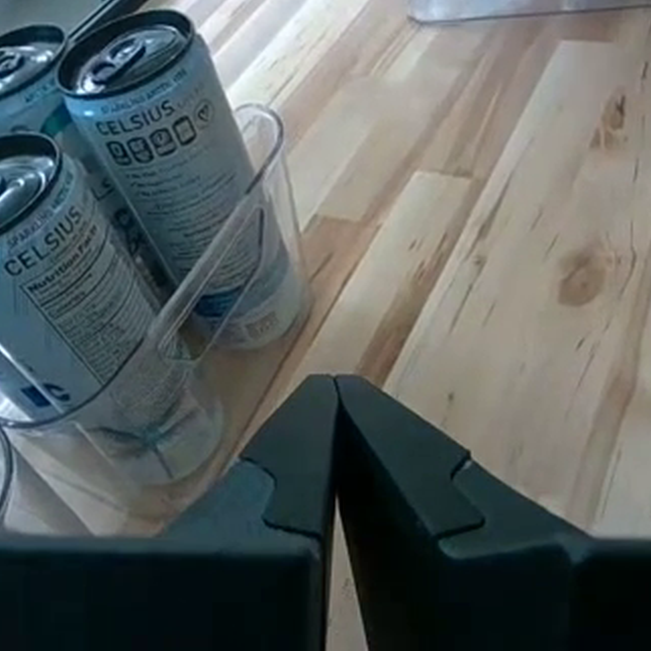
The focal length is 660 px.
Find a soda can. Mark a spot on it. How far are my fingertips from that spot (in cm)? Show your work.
Where the fingertips would meet: at (342, 406), depth ≈ 11.0 cm
Soda can: at (9, 235), depth ≈ 18.8 cm
Forward = object depth − fingertip depth = 18.8 − 11.0 = 7.8 cm
Right of the fingertips ≈ -8.8 cm
Down from the fingertips ≈ -3.5 cm
Total distance = √(forward² + right² + down²) = √(7.8² + (-8.8)² + (-3.5)²) = 12.3 cm
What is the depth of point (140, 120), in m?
0.227
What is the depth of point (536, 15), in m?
0.460
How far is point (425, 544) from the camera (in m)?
0.061
